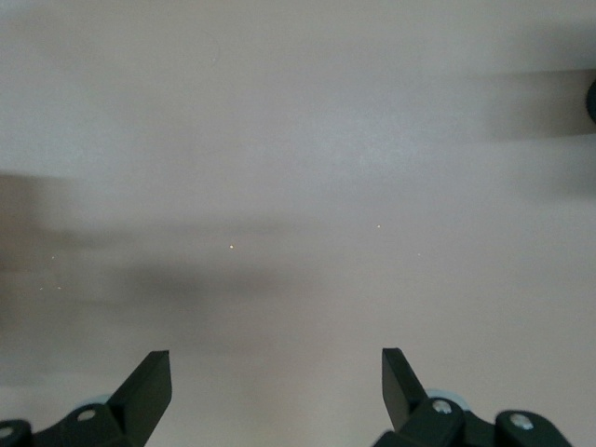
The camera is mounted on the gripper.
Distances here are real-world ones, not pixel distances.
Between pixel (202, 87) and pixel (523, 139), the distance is 0.52 meters.
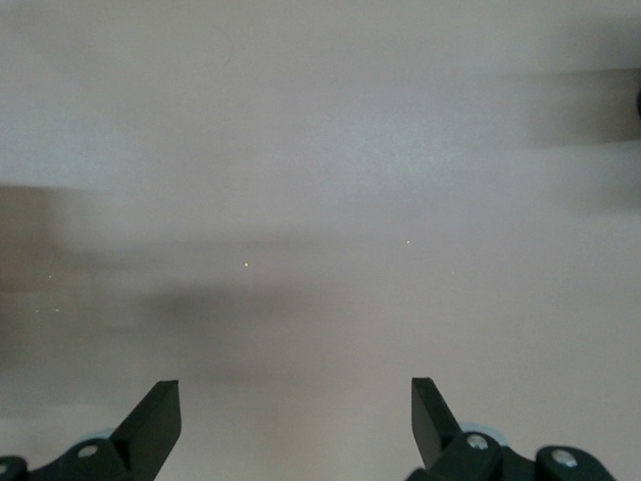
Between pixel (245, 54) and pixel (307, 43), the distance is 0.09 meters.
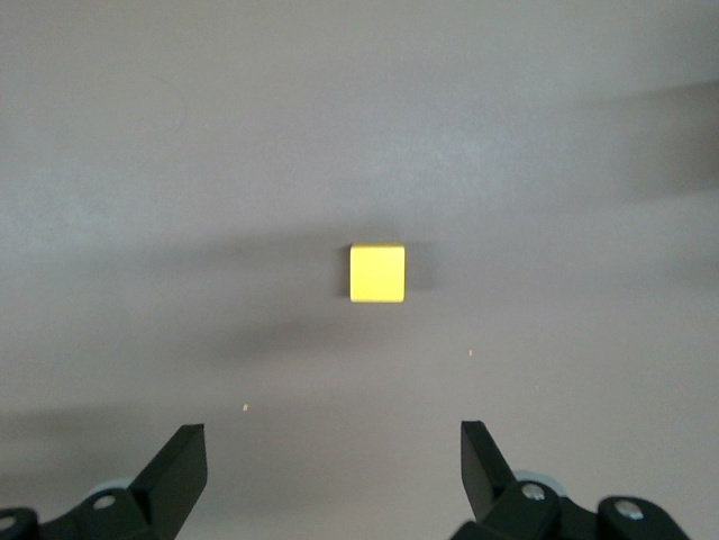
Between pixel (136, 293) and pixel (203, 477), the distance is 0.36 meters.
